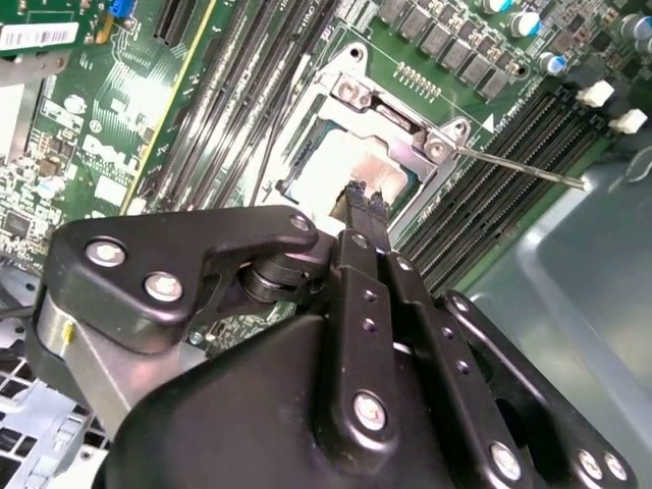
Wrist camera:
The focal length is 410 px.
What depth does the camera see pixel (150, 191) at? Answer in a sentence.
Looking through the camera, pixel (150, 191) is about 7.3 inches away.
Estimate depth: pixel (561, 96). Answer in a sentence.
The distance between the lens and pixel (561, 96) is 6.2 inches.
Less than 10 inches between the lens and pixel (84, 131)? True or false?
True
